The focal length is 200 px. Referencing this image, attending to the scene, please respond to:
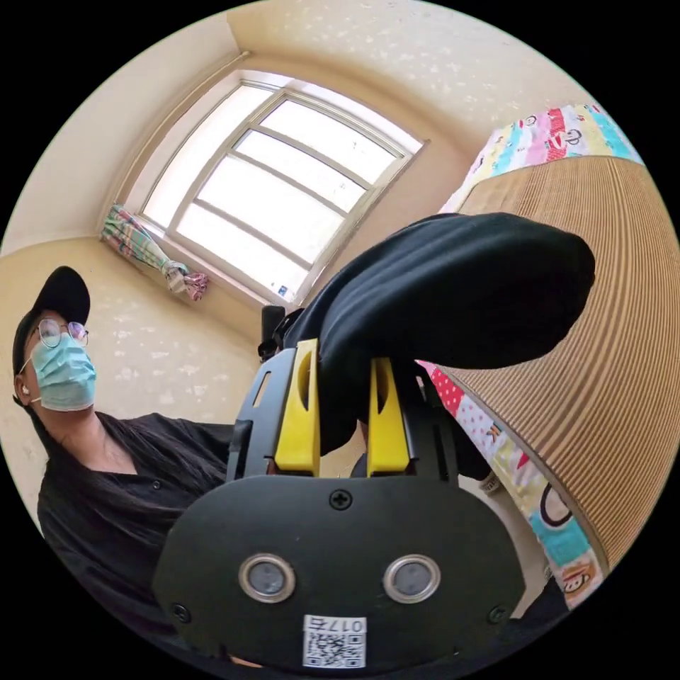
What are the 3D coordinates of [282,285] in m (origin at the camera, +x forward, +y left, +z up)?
(1.481, 0.471, 0.492)

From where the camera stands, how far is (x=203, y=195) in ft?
3.694

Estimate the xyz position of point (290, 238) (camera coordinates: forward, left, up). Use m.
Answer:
(1.352, 0.390, 0.831)

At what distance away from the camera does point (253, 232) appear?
1.299 metres

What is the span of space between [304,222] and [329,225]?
18.5 centimetres

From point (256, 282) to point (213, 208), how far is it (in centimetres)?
77.6

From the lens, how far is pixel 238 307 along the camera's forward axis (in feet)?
4.536

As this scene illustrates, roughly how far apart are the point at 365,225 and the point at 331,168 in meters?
0.577

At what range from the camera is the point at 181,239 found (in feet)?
3.980

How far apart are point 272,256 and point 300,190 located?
55.4 centimetres

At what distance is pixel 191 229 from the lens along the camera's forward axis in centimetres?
122.2

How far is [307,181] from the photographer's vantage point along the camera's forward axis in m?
1.180

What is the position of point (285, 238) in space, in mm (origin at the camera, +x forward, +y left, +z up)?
(1348, 429, 833)

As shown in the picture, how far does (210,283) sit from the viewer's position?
127.0 cm

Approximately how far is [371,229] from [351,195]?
0.359m

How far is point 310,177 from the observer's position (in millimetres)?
1167

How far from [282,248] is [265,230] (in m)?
0.207

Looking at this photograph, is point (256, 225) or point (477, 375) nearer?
point (477, 375)

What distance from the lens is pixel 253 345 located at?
1488 millimetres

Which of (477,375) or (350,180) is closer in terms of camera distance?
(477,375)

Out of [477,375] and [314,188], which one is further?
[314,188]
